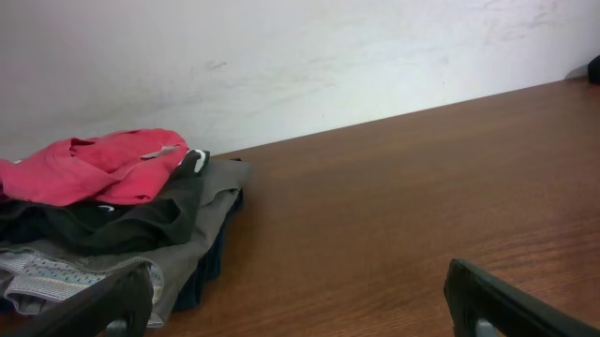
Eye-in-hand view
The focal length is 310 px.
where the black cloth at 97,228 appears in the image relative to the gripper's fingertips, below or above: above
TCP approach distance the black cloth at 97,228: 0.161m
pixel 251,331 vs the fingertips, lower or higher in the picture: lower
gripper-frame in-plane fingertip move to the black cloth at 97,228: left: 0.194m, down: 0.105m
